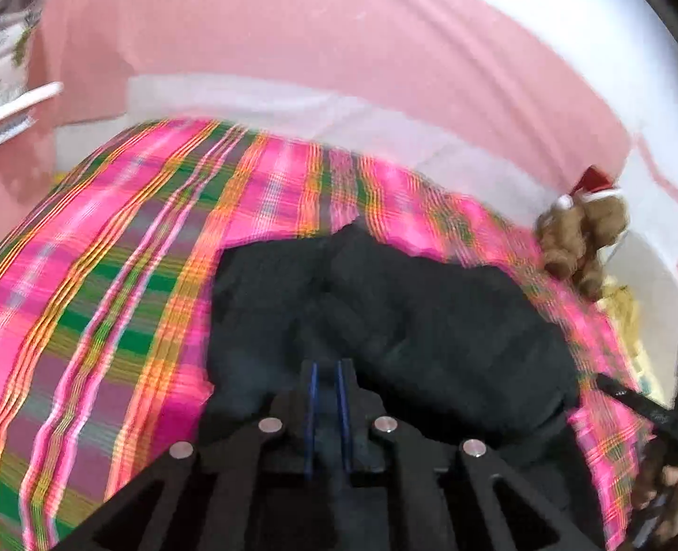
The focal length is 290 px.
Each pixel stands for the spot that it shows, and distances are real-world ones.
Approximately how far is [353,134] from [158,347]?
707mm

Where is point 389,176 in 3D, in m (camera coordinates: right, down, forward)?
(0.131, -0.254, 0.705)

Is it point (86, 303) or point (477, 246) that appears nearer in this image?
point (86, 303)

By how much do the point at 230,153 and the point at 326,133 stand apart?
30.3 centimetres

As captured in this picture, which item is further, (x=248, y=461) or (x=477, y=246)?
(x=477, y=246)

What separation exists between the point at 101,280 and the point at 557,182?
4.005 feet

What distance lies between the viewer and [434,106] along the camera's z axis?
26.13 inches

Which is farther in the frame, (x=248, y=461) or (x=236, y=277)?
(x=236, y=277)

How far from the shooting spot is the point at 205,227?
35.8 cm

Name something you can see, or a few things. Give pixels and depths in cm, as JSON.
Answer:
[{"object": "pink plaid bedspread", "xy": [92, 275], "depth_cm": 22.9}]

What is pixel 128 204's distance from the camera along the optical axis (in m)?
0.33

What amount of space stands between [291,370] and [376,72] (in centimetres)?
73.3

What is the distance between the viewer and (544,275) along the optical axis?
68.9 centimetres

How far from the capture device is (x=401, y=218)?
0.57m

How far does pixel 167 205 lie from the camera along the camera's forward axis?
1.187 feet

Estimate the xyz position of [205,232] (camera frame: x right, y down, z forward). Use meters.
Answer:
(-0.175, -0.059, 0.351)

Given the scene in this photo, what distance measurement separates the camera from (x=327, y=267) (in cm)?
24.8

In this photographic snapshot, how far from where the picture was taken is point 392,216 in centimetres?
55.9
